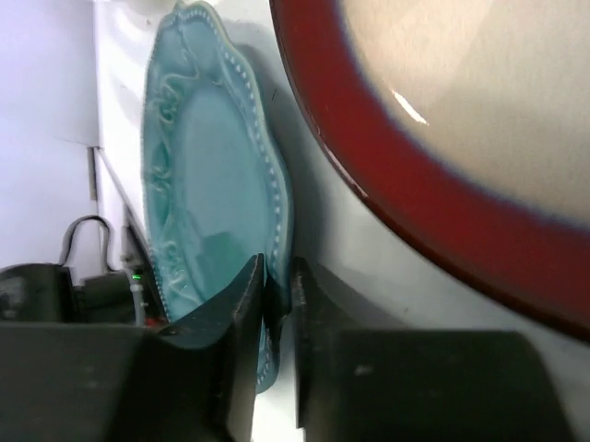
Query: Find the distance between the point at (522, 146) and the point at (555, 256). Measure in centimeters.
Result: ~2.9 centimeters
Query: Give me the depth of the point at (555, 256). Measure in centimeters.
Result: Roughly 6.4 centimeters.
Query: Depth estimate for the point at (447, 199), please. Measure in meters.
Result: Somewhere near 0.080 meters.
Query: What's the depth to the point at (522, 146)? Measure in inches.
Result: Looks like 3.2 inches.
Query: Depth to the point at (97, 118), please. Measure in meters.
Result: Somewhere near 0.570 meters.
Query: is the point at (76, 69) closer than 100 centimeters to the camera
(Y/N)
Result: Y
